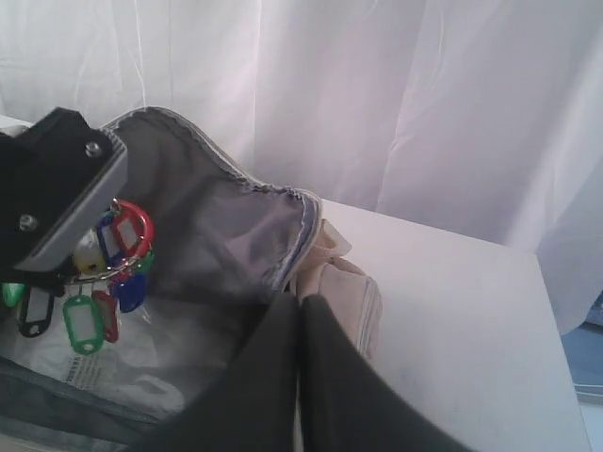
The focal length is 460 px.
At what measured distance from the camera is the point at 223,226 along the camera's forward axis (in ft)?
1.520

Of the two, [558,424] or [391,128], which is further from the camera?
[391,128]

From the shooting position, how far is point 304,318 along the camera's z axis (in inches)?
3.97

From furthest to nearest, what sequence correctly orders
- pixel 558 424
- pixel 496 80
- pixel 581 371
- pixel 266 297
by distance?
1. pixel 581 371
2. pixel 496 80
3. pixel 558 424
4. pixel 266 297

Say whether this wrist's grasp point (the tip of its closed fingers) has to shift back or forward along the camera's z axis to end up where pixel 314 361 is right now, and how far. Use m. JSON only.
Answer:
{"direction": "back", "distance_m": 0.034}

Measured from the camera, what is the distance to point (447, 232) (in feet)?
2.562

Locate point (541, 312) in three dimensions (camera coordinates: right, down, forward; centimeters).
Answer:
(33.6, 14.8, 65.3)

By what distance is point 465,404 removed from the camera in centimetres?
51.5

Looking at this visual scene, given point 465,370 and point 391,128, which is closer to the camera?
point 465,370

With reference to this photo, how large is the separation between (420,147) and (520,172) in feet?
0.555

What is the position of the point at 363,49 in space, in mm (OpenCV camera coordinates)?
(96, -240, 714)

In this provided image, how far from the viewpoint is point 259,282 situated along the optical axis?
1.240 feet

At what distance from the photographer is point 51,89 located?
0.938m

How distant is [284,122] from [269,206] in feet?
1.234

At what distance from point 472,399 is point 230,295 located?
0.313 metres

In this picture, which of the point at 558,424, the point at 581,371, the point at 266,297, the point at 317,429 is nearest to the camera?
the point at 317,429

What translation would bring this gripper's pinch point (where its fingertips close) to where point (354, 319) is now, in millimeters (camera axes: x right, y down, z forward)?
(50, 71, 299)

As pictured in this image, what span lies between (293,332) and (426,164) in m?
0.737

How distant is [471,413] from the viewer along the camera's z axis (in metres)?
0.507

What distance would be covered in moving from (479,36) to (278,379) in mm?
711

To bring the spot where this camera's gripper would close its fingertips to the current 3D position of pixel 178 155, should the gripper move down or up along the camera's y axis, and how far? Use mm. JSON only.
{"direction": "up", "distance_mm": 92}

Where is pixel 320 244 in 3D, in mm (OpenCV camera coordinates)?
(21, 40, 480)

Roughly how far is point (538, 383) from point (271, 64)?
0.584m

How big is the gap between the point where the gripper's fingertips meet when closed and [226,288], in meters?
0.291

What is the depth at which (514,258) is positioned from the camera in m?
0.748

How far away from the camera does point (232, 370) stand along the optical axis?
0.265 feet
